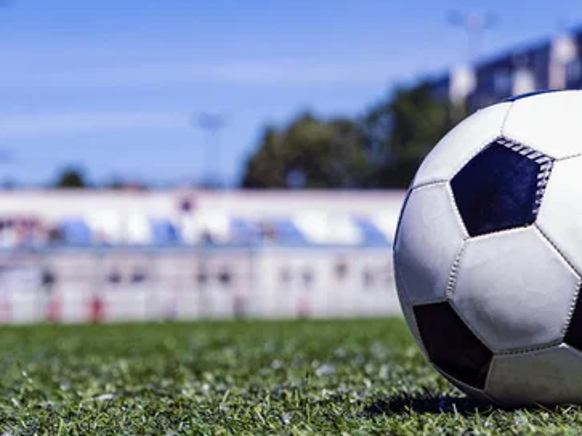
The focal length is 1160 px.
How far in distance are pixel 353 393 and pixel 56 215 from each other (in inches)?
1885

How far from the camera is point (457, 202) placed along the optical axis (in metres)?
5.17

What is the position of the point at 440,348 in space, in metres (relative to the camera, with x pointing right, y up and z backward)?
(0.70, -0.61, -5.39)

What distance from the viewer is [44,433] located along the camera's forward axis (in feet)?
16.3

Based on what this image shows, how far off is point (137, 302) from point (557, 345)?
32777 millimetres

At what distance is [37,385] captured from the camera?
7.97 metres

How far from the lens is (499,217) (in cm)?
503

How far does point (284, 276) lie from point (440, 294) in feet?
113

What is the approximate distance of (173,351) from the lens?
12.5 metres

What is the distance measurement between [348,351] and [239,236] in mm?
35647

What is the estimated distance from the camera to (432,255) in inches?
205

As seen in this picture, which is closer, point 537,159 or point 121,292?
point 537,159

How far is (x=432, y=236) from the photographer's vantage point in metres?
5.22

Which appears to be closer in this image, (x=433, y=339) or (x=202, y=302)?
(x=433, y=339)

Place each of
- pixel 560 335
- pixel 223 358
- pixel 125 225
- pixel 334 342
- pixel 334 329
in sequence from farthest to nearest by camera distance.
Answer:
1. pixel 125 225
2. pixel 334 329
3. pixel 334 342
4. pixel 223 358
5. pixel 560 335

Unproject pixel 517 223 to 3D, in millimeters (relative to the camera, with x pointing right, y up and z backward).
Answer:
(978, -24, -4997)

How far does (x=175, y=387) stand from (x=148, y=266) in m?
31.4

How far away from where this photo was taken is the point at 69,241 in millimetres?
41534

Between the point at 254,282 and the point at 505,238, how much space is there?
113 ft

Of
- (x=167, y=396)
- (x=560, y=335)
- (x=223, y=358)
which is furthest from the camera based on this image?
(x=223, y=358)

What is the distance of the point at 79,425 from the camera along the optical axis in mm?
5309

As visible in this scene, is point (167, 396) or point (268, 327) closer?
point (167, 396)

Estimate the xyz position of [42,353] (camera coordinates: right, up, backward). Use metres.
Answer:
(-2.75, -1.50, -12.87)
